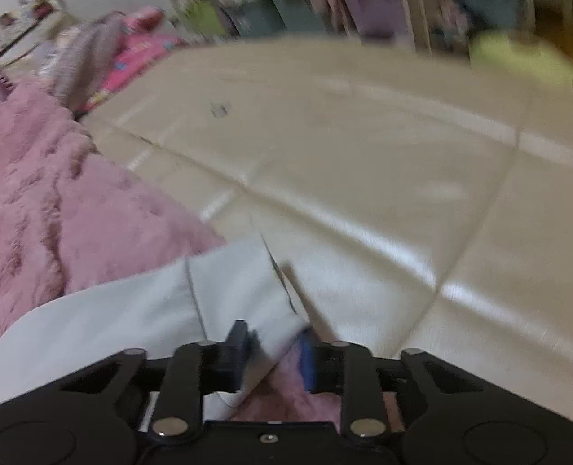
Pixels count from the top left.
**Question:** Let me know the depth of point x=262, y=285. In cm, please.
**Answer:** Approx. 16.3 centimetres.

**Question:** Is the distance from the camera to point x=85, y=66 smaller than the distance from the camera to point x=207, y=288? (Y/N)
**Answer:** N.

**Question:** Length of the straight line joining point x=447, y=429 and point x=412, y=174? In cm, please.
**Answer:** Approx. 20.5 centimetres.

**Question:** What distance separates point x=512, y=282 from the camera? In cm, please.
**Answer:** Approx. 15.9 centimetres.

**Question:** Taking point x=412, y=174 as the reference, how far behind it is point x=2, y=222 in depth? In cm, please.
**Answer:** Approx. 6.0 centimetres.

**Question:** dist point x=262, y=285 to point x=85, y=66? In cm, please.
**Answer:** Approx. 81.6 centimetres.

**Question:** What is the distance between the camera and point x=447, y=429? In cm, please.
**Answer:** Approx. 5.1 centimetres.

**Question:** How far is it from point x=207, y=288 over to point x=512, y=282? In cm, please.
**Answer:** Approx. 16.9 centimetres.

